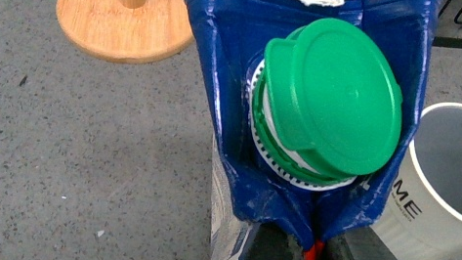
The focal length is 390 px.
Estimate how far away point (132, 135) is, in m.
0.29
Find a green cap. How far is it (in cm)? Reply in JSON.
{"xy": [330, 108], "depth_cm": 7.5}
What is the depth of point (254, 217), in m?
0.08
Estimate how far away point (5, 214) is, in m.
0.24
